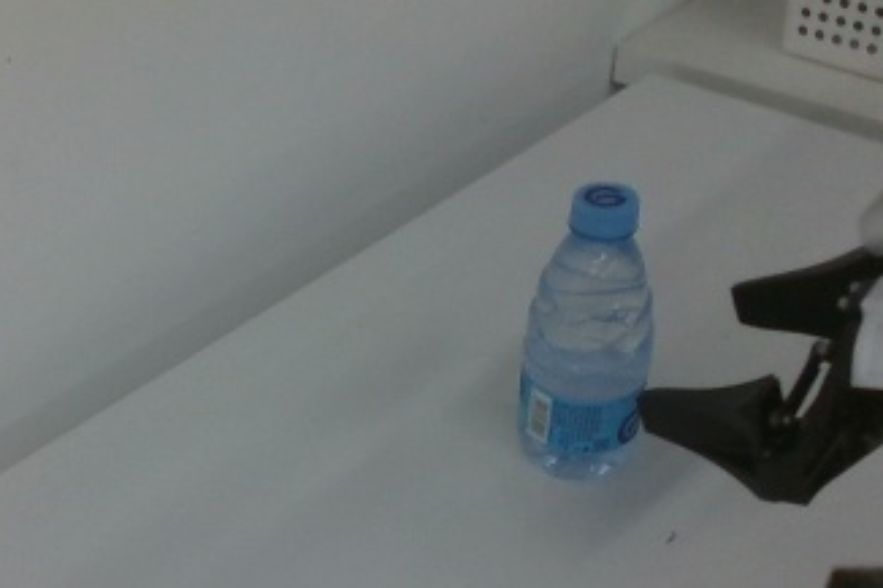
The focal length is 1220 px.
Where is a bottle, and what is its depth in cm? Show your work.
Pixel: (589, 321)
Opposite edges: (576, 478), (602, 184)
Size in pixels = √((602 - 576)² + (478 - 184)²) = 295 px
True size ≈ 15.6 cm
Depth = focal length × true size / size in pixels = 1220 × 15.6 / 295 = 64.5 cm
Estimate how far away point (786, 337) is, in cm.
72.9
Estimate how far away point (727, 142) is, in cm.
90.1
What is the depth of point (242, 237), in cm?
79.6
